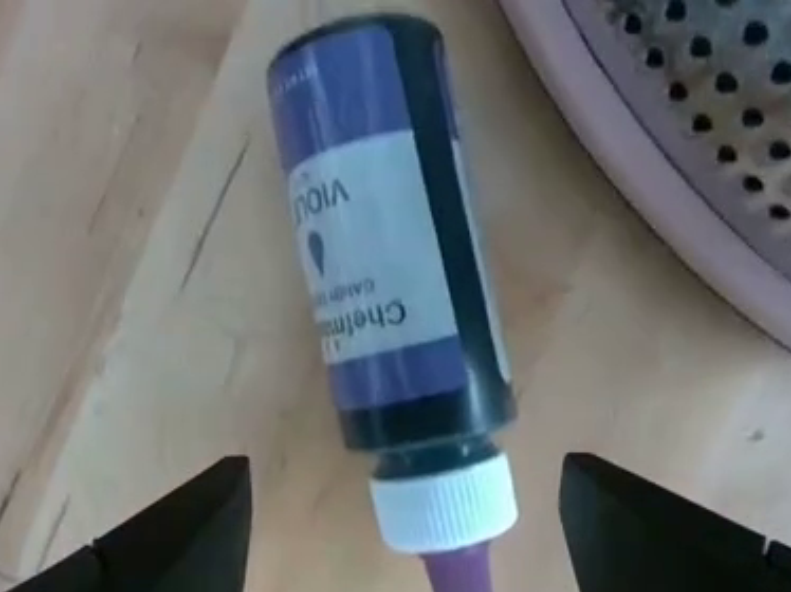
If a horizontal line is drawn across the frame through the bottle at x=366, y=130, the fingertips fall below it.
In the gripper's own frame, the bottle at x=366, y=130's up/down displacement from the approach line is 53 millimetres up.
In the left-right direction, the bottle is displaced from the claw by 9 millimetres left.
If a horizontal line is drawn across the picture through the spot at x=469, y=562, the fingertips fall above it.
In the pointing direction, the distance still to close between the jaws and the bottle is 30 millimetres.
